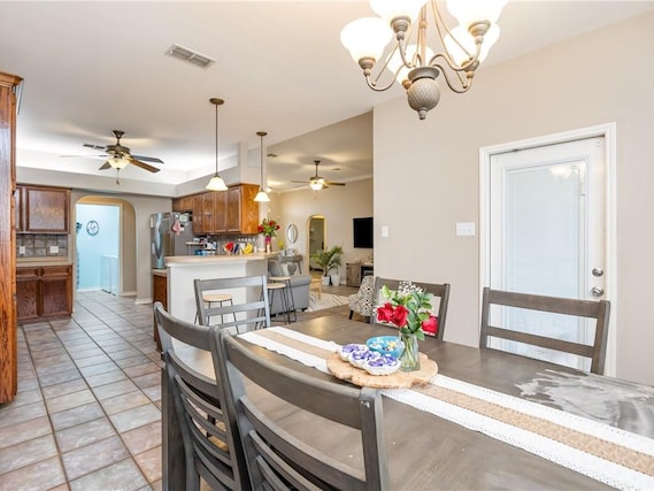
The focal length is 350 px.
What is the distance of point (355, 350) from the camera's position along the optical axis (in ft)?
4.53

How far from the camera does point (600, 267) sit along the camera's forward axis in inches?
97.3

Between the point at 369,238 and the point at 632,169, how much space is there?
6538 mm

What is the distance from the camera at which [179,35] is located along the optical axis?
8.15 feet

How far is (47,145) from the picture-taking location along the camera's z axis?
5.43 metres

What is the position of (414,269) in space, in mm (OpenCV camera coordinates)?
(858, 237, 3452)

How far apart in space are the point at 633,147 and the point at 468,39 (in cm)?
155

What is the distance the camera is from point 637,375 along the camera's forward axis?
2.29 m

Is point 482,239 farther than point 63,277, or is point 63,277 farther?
point 63,277

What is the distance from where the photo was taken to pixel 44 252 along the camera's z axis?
6039 mm

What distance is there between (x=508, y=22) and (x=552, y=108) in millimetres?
710

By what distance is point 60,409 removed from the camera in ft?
8.37

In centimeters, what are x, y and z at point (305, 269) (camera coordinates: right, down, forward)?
(-66, 72, 1037)

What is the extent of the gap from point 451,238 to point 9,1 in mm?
3566

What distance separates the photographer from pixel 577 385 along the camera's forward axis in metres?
1.23

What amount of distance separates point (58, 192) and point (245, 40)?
17.1 ft

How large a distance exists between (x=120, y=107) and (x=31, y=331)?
11.3 feet

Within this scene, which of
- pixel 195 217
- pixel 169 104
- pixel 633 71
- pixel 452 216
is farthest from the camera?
pixel 195 217

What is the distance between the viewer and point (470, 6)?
52.6 inches

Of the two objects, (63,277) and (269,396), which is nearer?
(269,396)

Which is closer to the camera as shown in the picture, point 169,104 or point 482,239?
point 482,239

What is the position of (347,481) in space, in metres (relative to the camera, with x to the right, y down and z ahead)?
(0.03, 0.40, 0.59)

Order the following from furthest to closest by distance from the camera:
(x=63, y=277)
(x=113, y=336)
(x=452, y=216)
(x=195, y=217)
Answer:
(x=195, y=217)
(x=63, y=277)
(x=113, y=336)
(x=452, y=216)
